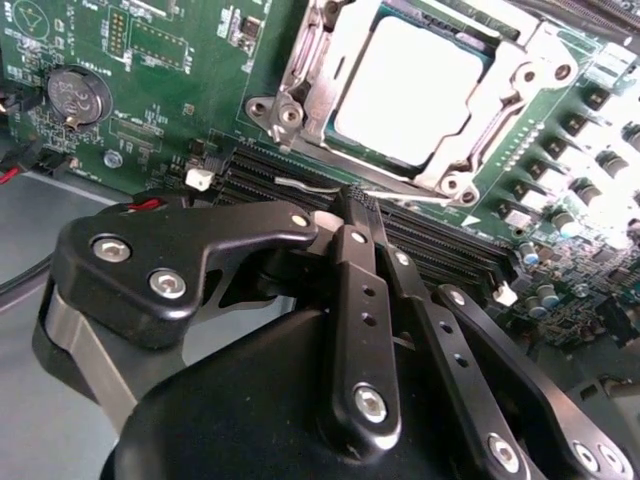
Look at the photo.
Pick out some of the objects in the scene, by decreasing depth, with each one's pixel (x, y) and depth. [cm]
- cylindrical capacitor: [586, 334]; 21.1 cm
- cylindrical capacitor: [596, 327]; 20.7 cm
- cylindrical capacitor: [533, 305]; 19.8 cm
- cylindrical capacitor: [548, 298]; 19.1 cm
- cylindrical capacitor: [529, 255]; 17.6 cm
- cylindrical capacitor: [565, 223]; 16.5 cm
- cylindrical capacitor: [588, 195]; 15.9 cm
- cylindrical capacitor: [616, 166]; 15.1 cm
- cylindrical capacitor: [633, 139]; 14.8 cm
- green motherboard: [176, 73]; 14.7 cm

